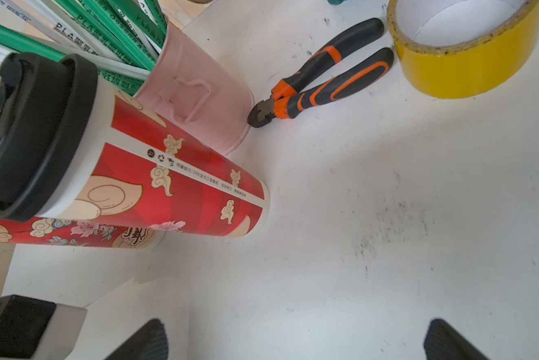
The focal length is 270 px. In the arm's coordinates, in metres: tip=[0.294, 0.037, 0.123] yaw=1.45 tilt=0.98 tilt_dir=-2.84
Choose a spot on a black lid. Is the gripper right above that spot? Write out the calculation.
Black lid: at (24, 155)
Where the gripper would land: (382, 321)
Gap right in the image ≈ -0.102 m
Gap up in the image ≈ 0.065 m
Image right, in the arm's axes = (cos(yaw), sin(yaw)) = (cos(1.45), sin(1.45)) = (0.121, 0.993)
Image up, in the arm's axes = (-sin(yaw), cos(yaw)) = (-0.993, 0.121)
Move = gap right × image right + gap up × image up = -0.102 × (0.121, 0.993) + 0.065 × (-0.993, 0.121) = (-0.077, -0.093) m
Target = tip + move = (0.294, 0.037) + (-0.077, -0.093) = (0.217, -0.056) m
Length of the move = √((-0.077)² + (-0.093)²) = 0.121 m
Lined up (within 0.02 m)? 0.121 ≥ 0.02, so no
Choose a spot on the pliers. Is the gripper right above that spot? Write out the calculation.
Pliers: at (291, 100)
Where the gripper would land: (382, 321)
Gap right in the image ≈ -0.061 m
Gap up in the image ≈ 0.180 m
Image right, in the arm's axes = (cos(yaw), sin(yaw)) = (cos(1.45), sin(1.45)) = (0.121, 0.993)
Image up, in the arm's axes = (-sin(yaw), cos(yaw)) = (-0.993, 0.121)
Move = gap right × image right + gap up × image up = -0.061 × (0.121, 0.993) + 0.180 × (-0.993, 0.121) = (-0.186, -0.039) m
Target = tip + move = (0.294, 0.037) + (-0.186, -0.039) = (0.108, -0.002) m
Length of the move = √((-0.186)² + (-0.039)²) = 0.190 m
Lined up (within 0.02 m)? 0.190 ≥ 0.02, so no
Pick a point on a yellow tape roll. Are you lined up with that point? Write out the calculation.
Yellow tape roll: at (464, 10)
Where the gripper would land: (382, 321)
Gap right in the image ≈ 0.090 m
Gap up in the image ≈ 0.206 m
Image right, in the arm's axes = (cos(yaw), sin(yaw)) = (cos(1.45), sin(1.45)) = (0.121, 0.993)
Image up, in the arm's axes = (-sin(yaw), cos(yaw)) = (-0.993, 0.121)
Move = gap right × image right + gap up × image up = 0.090 × (0.121, 0.993) + 0.206 × (-0.993, 0.121) = (-0.194, 0.114) m
Target = tip + move = (0.294, 0.037) + (-0.194, 0.114) = (0.100, 0.151) m
Length of the move = √((-0.194)² + 0.114²) = 0.225 m
Lined up (within 0.02 m)? 0.225 ≥ 0.02, so no
